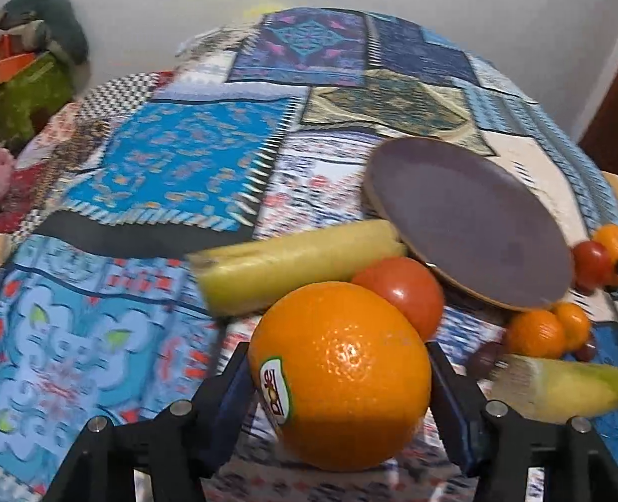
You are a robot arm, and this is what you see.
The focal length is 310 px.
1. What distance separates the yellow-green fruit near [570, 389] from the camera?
9.8cm.
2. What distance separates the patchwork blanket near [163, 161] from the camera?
24.0cm.
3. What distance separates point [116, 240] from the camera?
18.3cm.
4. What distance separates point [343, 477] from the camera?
9.6cm.
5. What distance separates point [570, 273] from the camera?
17.6cm.
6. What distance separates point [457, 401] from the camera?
7.1cm.
